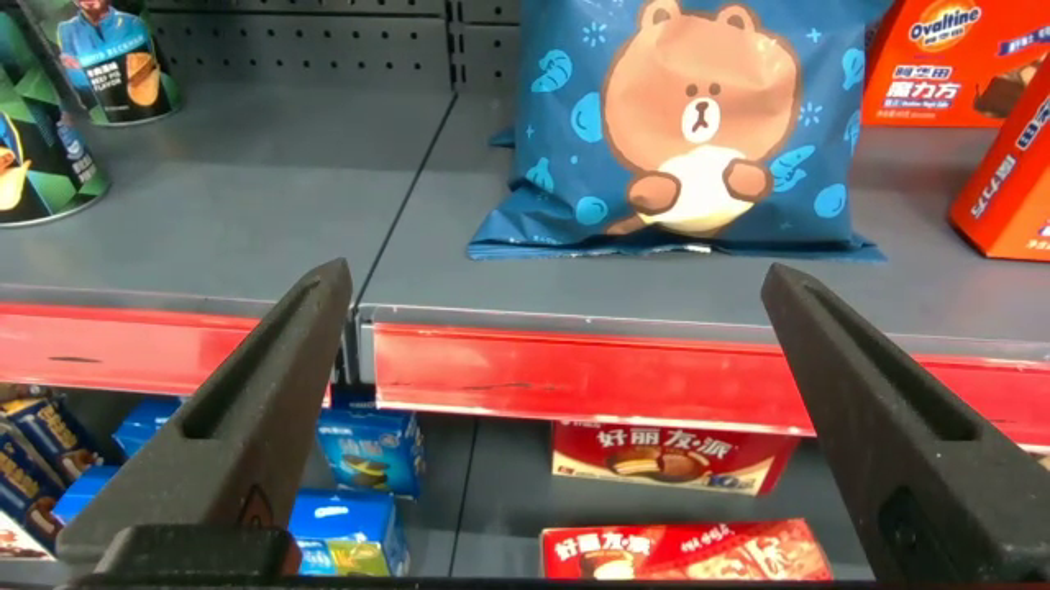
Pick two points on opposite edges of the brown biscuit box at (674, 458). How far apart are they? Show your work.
Actual size ~ 26.7 cm
Endpoints: (553, 450), (784, 466)
Size in pixels = sqrt((784 - 553)**2 + (466 - 450)**2) = 232 px
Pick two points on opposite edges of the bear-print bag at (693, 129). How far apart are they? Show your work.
Actual size ~ 16.5 cm
Endpoints: (514, 129), (858, 129)
Size in pixels = 858 - 514 = 344 px
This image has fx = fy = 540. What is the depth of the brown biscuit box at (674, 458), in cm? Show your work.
Distance from the camera = focal length * actual size / size in pixels = 540 * 26.7 / 232 = 62.1 cm
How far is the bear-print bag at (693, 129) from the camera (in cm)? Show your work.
Distance from the camera = focal length * actual size / size in pixels = 540 * 16.5 / 344 = 25.9 cm
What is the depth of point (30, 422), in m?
0.52
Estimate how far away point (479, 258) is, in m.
0.28
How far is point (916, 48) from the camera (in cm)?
38.8
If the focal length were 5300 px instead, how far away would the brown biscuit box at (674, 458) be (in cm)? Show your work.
Distance from the camera = focal length * actual size / size in pixels = 5300 * 26.7 / 232 = 610.0 cm
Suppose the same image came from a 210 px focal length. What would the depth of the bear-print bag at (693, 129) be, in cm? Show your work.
Distance from the camera = focal length * actual size / size in pixels = 210 * 16.5 / 344 = 10.1 cm
